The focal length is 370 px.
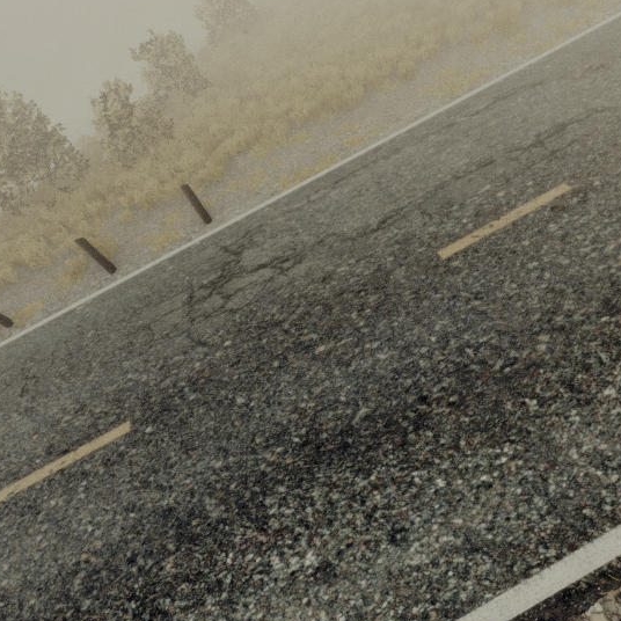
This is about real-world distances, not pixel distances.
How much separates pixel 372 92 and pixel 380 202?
4.90 meters

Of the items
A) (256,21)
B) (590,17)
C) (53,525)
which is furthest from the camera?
(256,21)

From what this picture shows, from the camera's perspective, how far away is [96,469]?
207 inches

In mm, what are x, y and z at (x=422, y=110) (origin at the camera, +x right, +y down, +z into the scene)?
(2582, -4606, 8348)

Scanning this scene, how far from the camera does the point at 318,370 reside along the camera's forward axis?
5023 millimetres

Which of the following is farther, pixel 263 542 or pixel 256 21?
pixel 256 21

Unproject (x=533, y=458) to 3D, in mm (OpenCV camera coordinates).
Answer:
(2259, 1490, 3711)

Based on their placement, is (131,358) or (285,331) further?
(131,358)

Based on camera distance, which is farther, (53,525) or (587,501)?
(53,525)

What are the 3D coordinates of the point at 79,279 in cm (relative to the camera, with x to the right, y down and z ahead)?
(-527, -71, 865)

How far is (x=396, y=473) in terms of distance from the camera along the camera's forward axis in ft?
13.2

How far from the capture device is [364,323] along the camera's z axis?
520 centimetres

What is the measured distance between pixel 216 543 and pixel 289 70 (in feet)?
43.4

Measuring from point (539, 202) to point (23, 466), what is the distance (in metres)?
8.65

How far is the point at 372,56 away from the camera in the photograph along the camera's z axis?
1034cm

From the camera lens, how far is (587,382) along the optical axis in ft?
12.9

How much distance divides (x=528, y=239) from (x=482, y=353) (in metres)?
1.96

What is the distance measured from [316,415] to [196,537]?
1.90 m

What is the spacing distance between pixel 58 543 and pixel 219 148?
9.03m

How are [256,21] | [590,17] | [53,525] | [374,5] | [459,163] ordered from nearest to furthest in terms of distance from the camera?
[53,525], [459,163], [590,17], [374,5], [256,21]

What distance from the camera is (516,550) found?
3388mm

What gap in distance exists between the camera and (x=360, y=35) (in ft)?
38.3

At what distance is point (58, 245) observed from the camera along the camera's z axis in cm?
1020
